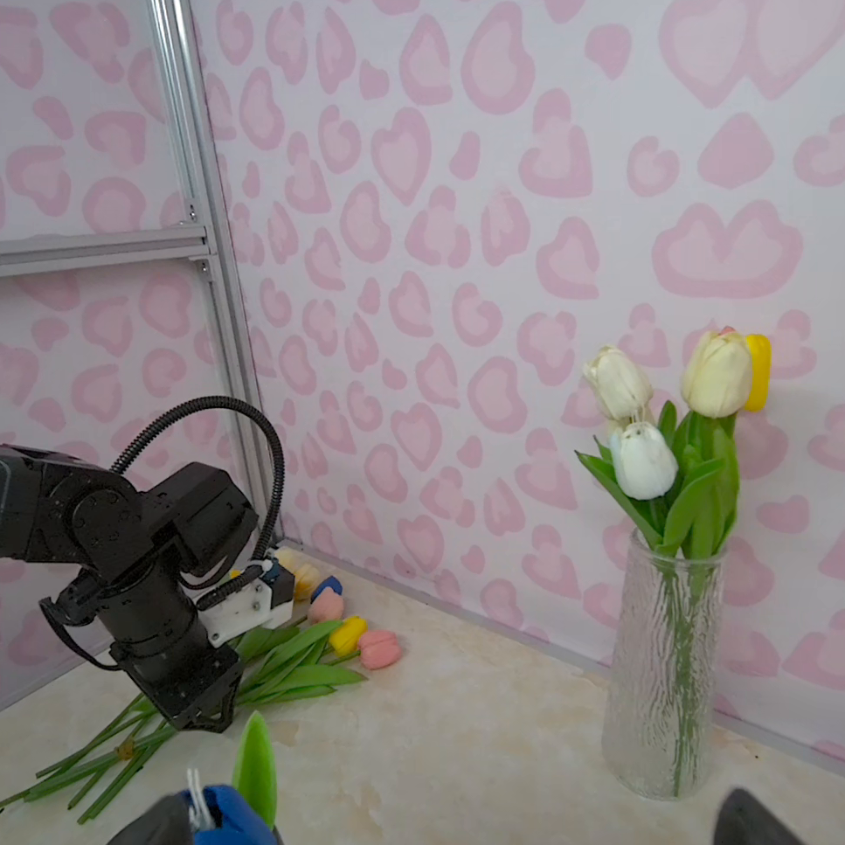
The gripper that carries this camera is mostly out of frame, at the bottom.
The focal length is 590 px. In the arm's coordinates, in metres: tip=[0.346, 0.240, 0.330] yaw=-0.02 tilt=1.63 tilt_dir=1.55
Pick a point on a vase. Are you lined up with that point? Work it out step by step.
Vase: at (660, 701)
Spot straight below the gripper: below the image
Offset right in the image ≈ 0.148 m
Offset up in the image ≈ 0.275 m
Image right, in the arm's axes = (cos(yaw), sin(yaw)) = (cos(-0.02), sin(-0.02)) = (1.000, -0.020)
Image up, in the arm's axes = (-sin(yaw), cos(yaw)) = (0.020, 1.000)
Move = offset right * image right + offset up * image up = 0.148 * (1.000, -0.020) + 0.275 * (0.020, 1.000) = (0.153, 0.272) m
New position = tip + move = (0.346, 0.240) + (0.153, 0.272) = (0.499, 0.512) m
Distance to move = sqrt(0.153^2 + 0.272^2) = 0.312 m
Lined up (within 0.02 m)? 0.312 >= 0.02, so no
